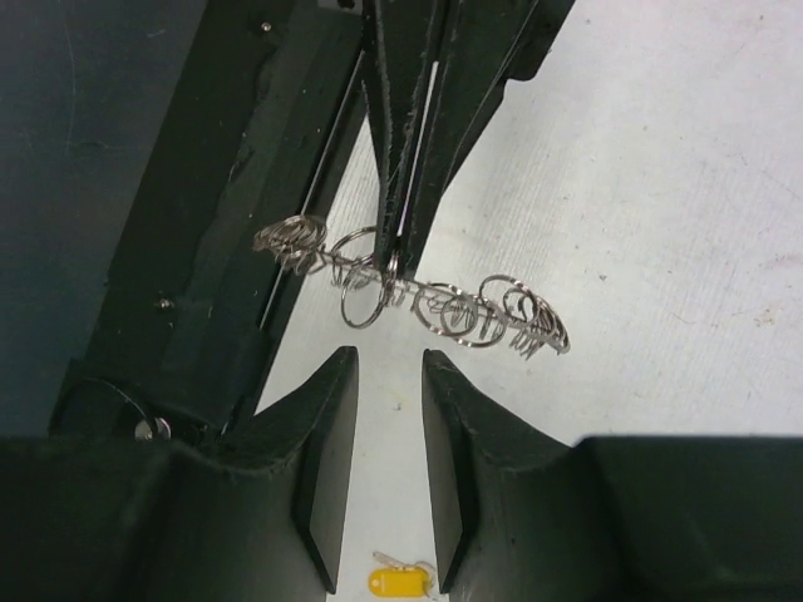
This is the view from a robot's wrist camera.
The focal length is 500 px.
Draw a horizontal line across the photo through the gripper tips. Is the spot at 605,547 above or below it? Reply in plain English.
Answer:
The spot at 605,547 appears below the gripper tips in the photo.
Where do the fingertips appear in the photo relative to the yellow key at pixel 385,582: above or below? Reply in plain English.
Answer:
In the photo, the fingertips are above the yellow key at pixel 385,582.
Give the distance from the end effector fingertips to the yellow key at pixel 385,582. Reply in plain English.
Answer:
Straight-line range from the fingertips to the yellow key at pixel 385,582: 30.9 cm.
